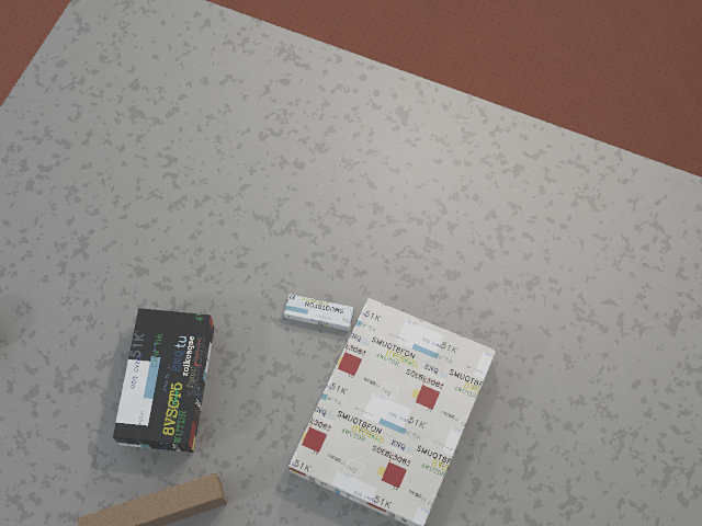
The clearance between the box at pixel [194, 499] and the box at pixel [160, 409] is 3.3 cm.
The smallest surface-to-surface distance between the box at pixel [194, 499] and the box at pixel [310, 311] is 17.1 cm.
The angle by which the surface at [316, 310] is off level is 0 deg.
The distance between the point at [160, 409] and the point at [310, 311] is 17.4 cm.
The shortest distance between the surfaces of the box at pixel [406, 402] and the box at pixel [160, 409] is 9.4 cm.
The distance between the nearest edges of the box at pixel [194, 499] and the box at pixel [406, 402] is 6.4 cm.
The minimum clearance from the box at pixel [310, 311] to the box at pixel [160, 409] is 7.0 cm.
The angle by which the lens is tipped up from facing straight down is 23 deg.
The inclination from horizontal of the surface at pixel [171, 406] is 0 deg.
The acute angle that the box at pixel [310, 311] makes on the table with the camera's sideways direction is 13 deg.
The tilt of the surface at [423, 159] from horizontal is 0 deg.
